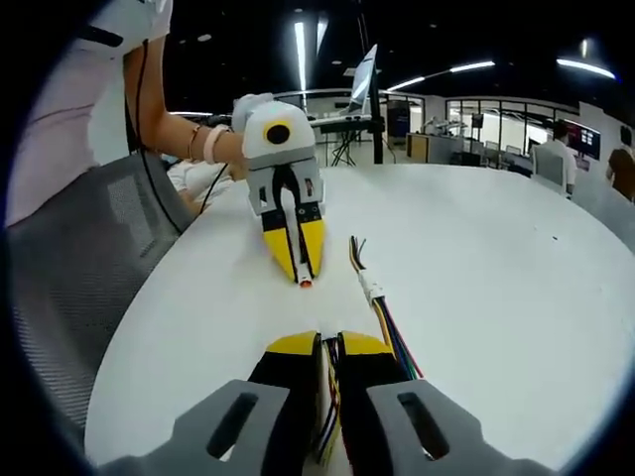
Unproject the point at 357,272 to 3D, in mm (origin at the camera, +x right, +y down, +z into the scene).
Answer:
(29, 27, 180)

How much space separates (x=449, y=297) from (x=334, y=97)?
6.69 metres

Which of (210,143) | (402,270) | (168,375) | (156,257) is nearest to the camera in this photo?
(168,375)

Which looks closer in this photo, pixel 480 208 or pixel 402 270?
pixel 402 270

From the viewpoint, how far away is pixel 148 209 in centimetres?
23.8

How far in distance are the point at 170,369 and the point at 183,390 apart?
0.02 m

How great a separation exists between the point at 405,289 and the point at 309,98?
6720 mm

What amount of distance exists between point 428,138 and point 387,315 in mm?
5115

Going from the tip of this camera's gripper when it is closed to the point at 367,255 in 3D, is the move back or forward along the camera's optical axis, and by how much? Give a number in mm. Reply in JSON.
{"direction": "forward", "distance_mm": 73}

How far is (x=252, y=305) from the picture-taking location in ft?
0.50

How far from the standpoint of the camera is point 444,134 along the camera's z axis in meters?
4.18

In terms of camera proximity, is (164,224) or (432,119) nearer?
(164,224)

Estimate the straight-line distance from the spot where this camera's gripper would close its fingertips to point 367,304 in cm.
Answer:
3.0

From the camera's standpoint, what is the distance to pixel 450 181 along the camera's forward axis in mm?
424

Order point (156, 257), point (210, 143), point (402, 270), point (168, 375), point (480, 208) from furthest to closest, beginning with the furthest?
point (480, 208)
point (210, 143)
point (156, 257)
point (402, 270)
point (168, 375)

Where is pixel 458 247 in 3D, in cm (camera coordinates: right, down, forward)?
(14.8, 0.6, 19.7)

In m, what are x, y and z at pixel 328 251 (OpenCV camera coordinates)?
(0.005, 0.010, 0.213)

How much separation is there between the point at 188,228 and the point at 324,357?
1.021 feet

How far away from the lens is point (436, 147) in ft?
13.28

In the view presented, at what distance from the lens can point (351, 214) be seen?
0.939 feet

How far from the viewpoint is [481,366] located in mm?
85

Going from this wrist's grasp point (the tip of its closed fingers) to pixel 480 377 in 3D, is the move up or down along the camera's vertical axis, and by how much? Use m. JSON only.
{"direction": "down", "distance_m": 0.026}

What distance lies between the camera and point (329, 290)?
16.4 cm

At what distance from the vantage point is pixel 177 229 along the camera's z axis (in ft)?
0.95

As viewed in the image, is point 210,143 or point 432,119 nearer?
point 210,143

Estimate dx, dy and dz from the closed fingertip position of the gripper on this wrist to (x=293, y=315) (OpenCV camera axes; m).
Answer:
(-0.033, -0.002, 0.016)

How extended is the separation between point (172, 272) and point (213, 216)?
0.16m
